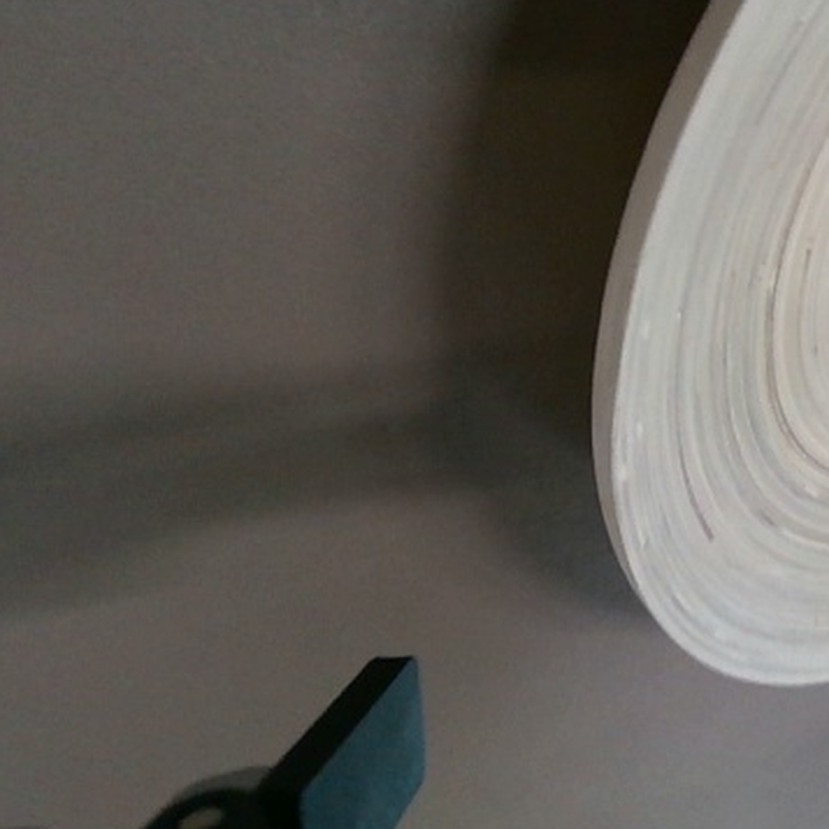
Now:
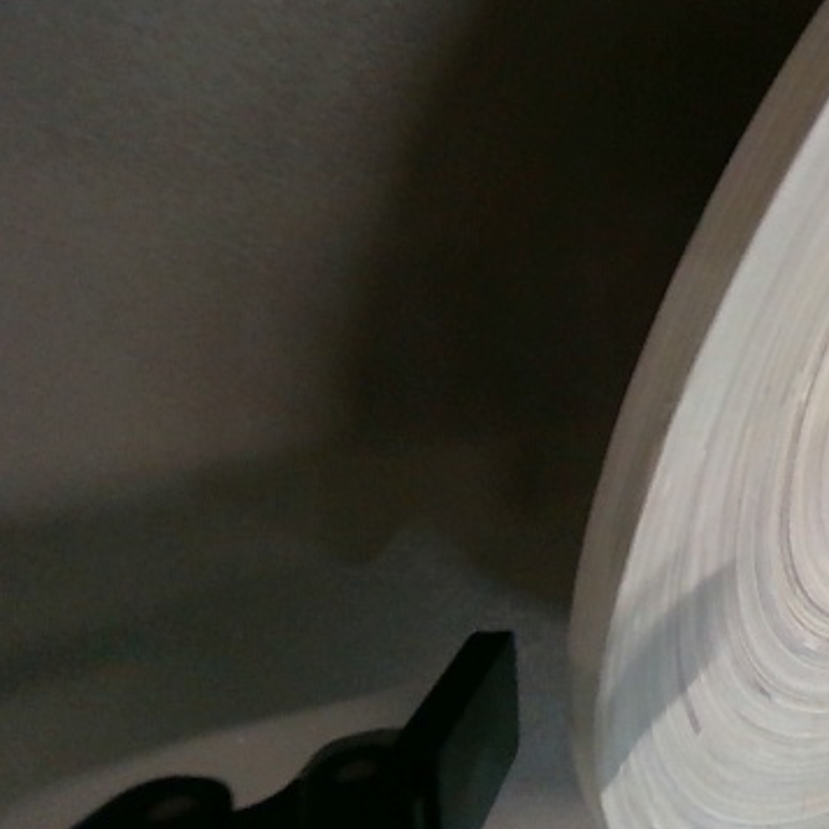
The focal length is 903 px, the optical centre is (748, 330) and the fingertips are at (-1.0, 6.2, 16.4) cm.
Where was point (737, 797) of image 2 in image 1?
[753, 600]
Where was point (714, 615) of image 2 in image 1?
[715, 448]
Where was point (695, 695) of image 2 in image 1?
[705, 509]
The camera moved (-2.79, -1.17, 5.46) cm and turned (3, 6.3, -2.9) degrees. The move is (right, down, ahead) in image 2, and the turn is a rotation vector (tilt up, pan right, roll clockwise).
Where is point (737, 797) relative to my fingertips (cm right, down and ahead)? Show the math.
In image 1: (753, 600)
Lens distortion: small
With the camera's turn undone = (753, 600) rotated by (-3, -6.3, 2.9) degrees = (637, 652)
Parallax in y = 652 - 797 = -145 px
Pixels from centre = 652 - 330 = 322 px
Depth = (focal length * move down - pixels from centre * move ahead) / parallax = (903 * (-1.17) - 322 * 5.46) / (-145) = (-1056.51 - 1758.12) / (-145) = -2814.63 / (-145) = 19.4 cm
Right of the camera = (x - centre x) * depth / focal length = (737 - 748) * 19.4 / 903 = -0.2 cm
Down from the camera = (y - centre y) * depth / focal length = (797 - 330) * 19.4 / 903 = 10.0 cm
Offset = (right, down, depth) - fingertips = (-0.2, 10.0, 19.4) - (-1.0, 6.2, 16.4) = (0.8, 3.8, 3.0) cm
Between the fingers? no
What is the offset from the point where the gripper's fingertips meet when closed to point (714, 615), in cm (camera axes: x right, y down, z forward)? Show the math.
In image 1: (715, 448)
Lens distortion: small
With the camera's turn undone = (715, 448) rotated by (-3, -6.3, 2.9) degrees = (607, 494)
Parallax in y = 494 - 615 = -121 px
Pixels from centre = 494 - 330 = 164 px
Depth = (focal length * move down - pixels from centre * move ahead) / parallax = (903 * (-1.17) - 164 * 5.46) / (-121) = (-1056.51 - 895.44) / (-121) = -1951.95 / (-121) = 16.1 cm
Right of the camera = (x - centre x) * depth / focal length = (714 - 748) * 16.1 / 903 = -0.6 cm
Down from the camera = (y - centre y) * depth / focal length = (615 - 330) * 16.1 / 903 = 5.1 cm
Offset = (right, down, depth) - fingertips = (-0.6, 5.1, 16.1) - (-1.0, 6.2, 16.4) = (0.4, -1.1, -0.3) cm
Between the fingers? maybe
